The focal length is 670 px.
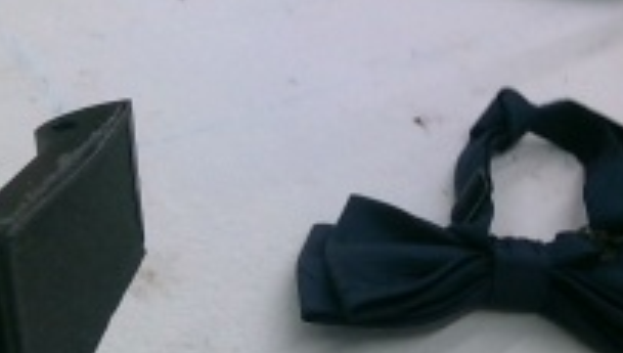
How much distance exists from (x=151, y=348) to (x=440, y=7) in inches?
10.09

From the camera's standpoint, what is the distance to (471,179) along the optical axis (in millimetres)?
219

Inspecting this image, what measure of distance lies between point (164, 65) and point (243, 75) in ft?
0.12

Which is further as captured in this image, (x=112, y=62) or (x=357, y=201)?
(x=112, y=62)

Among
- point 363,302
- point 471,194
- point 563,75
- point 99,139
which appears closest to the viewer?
point 99,139

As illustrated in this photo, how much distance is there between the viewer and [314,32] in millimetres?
328

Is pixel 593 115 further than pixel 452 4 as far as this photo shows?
No

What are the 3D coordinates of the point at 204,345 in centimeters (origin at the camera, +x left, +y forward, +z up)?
(2.8, 17.9, -4.3)

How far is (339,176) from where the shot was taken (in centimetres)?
23.9

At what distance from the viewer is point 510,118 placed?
0.25m

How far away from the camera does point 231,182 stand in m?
0.23

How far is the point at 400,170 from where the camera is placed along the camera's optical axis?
9.62 inches

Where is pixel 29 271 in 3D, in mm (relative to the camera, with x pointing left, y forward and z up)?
(28, 67, -9)

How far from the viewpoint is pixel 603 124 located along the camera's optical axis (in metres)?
0.24

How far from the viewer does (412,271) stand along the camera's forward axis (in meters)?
0.18

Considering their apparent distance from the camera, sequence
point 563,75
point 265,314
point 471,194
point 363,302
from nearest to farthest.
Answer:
point 363,302 < point 265,314 < point 471,194 < point 563,75

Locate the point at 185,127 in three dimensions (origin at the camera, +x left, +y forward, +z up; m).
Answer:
(0.048, 0.256, 0.019)

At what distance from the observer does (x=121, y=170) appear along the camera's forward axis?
92mm

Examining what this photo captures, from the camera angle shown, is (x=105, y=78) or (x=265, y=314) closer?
(x=265, y=314)

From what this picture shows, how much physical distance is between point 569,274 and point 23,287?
15.3 centimetres

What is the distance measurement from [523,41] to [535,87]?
48mm

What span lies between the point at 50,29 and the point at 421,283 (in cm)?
22.6

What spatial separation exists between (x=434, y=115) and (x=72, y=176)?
21.4 cm
